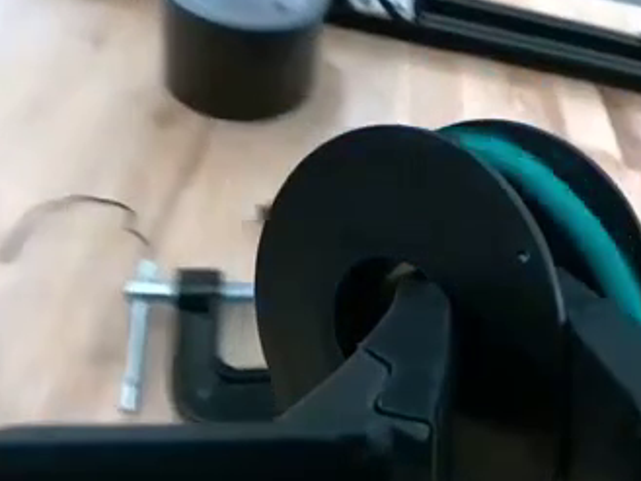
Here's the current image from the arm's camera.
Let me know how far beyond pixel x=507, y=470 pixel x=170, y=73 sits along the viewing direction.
0.337 m

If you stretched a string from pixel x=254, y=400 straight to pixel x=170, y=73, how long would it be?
0.236 m

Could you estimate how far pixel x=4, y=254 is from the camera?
0.342 m

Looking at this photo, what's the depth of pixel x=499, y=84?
0.512 m

